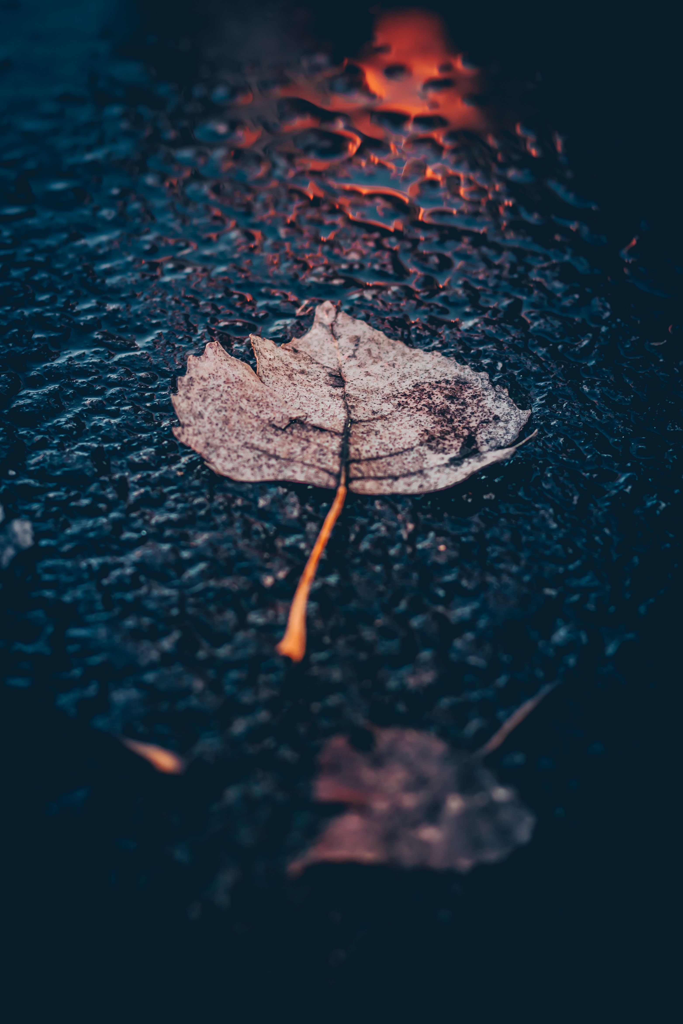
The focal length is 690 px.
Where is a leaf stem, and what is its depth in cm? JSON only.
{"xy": [306, 580], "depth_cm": 12.9}
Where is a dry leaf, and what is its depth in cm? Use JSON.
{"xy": [342, 419], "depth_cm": 15.0}
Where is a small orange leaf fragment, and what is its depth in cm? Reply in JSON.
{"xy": [157, 756], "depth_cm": 11.3}
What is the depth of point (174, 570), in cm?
13.3
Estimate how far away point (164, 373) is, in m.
0.161
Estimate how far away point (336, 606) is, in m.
0.130
